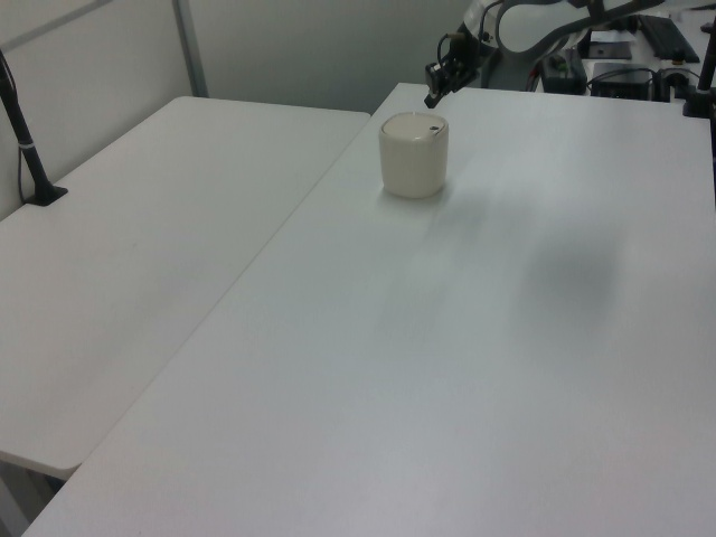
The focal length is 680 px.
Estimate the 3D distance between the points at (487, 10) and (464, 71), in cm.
13.7
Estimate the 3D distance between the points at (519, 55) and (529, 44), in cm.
2.5
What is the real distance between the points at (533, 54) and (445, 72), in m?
0.232
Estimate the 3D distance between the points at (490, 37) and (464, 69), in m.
0.106
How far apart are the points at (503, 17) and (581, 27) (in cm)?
11.5
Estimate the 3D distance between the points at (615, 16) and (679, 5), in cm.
8.2
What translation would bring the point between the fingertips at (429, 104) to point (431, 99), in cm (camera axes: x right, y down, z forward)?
0.1, -0.4, -2.7
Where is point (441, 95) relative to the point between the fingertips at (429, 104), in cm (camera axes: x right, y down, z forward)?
2.0, -1.0, -2.7
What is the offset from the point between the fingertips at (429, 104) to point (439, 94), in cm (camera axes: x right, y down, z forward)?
1.5, -0.9, -4.0
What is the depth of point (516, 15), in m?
0.996
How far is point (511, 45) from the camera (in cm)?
101.5
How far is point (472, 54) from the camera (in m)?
1.174
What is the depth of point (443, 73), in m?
1.224
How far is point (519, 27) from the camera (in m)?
0.996
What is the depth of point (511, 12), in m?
1.001
